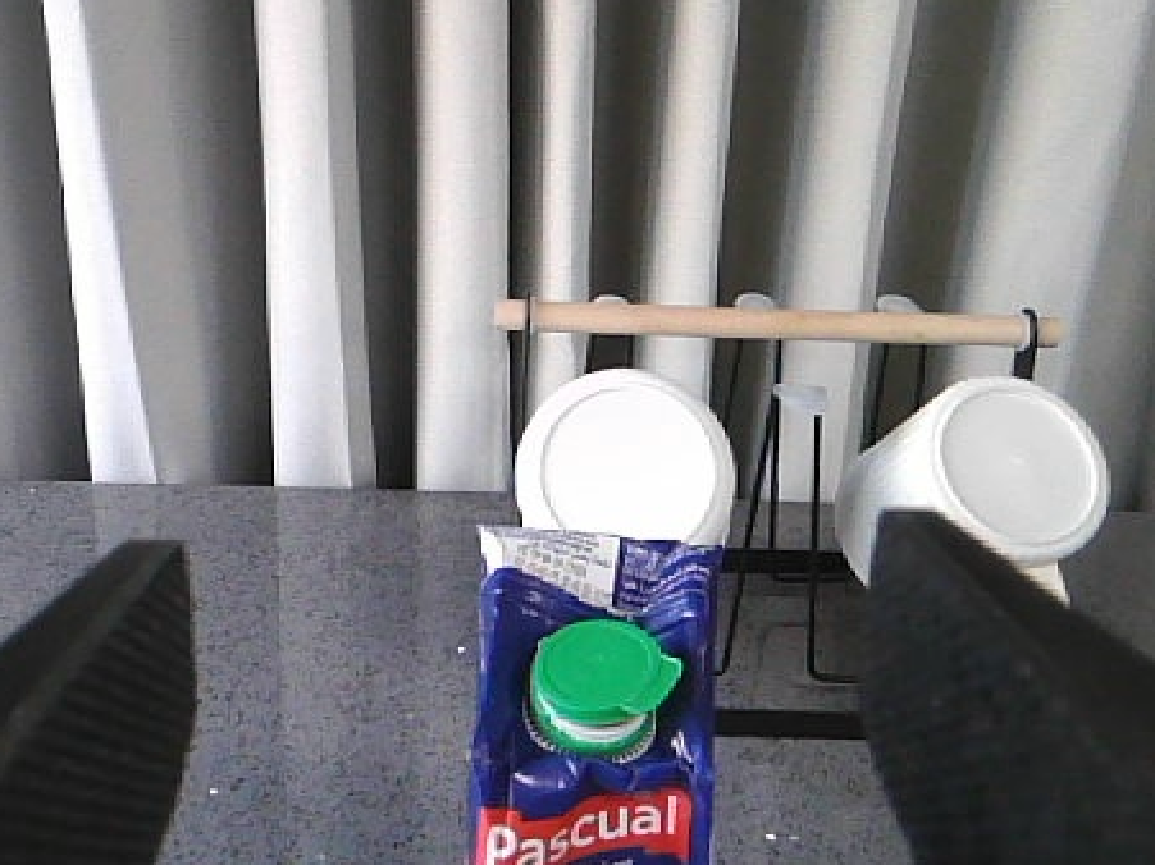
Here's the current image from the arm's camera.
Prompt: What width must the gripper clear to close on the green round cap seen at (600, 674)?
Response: around 30 mm

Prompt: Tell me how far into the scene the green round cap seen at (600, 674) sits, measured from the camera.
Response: around 287 mm

